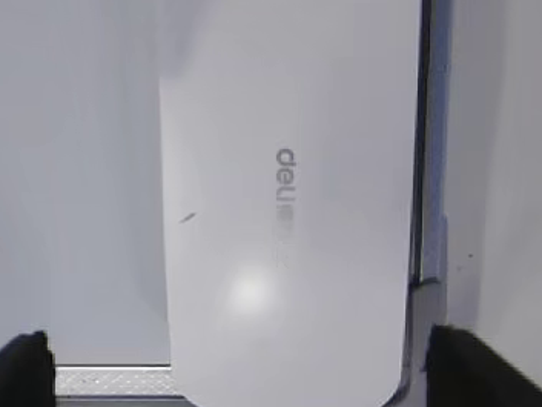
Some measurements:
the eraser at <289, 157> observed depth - 18.3 centimetres
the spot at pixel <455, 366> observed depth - 10.6 centimetres
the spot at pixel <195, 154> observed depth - 18.4 centimetres
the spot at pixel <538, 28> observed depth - 21.6 centimetres
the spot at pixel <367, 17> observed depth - 17.8 centimetres
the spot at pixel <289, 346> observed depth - 19.7 centimetres
